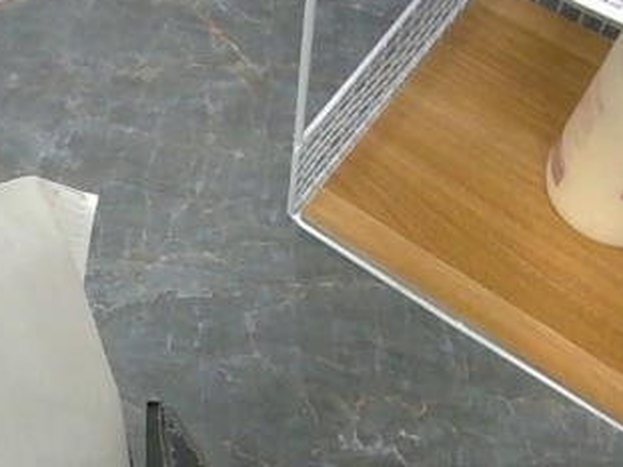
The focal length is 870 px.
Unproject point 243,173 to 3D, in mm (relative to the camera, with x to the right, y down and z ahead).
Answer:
(-42, -35, 517)

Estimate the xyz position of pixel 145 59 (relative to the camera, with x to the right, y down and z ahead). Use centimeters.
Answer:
(-10.6, -11.0, 54.8)

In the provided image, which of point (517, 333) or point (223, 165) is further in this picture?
point (223, 165)

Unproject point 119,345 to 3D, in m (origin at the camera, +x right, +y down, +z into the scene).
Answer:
(-0.107, 0.062, 0.467)

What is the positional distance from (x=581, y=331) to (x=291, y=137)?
0.631ft

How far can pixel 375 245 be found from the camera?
488 mm

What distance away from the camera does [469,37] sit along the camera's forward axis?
547 mm

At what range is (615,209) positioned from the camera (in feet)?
1.493

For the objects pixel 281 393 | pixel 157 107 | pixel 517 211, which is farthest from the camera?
pixel 157 107

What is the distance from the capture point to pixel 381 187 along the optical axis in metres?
0.501

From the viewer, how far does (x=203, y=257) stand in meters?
0.493

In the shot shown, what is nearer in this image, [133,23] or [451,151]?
[451,151]

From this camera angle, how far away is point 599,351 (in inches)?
18.37

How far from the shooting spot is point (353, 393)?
46.3 cm

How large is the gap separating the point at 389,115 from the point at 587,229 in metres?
0.124

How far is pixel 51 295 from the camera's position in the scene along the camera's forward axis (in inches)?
5.47

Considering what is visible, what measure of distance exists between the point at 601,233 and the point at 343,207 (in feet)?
0.431

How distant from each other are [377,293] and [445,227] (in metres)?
0.051

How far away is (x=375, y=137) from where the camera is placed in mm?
515

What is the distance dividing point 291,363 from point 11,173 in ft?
0.680

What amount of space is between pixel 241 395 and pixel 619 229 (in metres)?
0.207

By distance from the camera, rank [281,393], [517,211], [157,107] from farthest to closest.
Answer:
[157,107] → [517,211] → [281,393]

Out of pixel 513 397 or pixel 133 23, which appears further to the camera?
pixel 133 23
